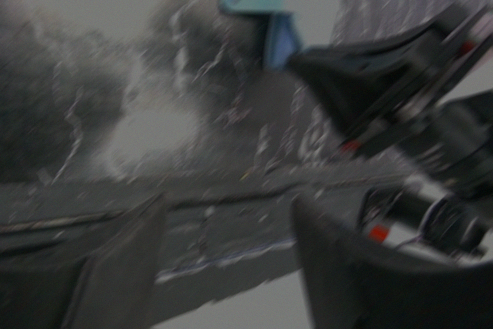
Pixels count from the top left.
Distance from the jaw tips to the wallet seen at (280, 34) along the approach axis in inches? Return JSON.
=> {"answer_in": 6.3}
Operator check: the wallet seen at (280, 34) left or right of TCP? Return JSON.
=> {"answer": "right"}
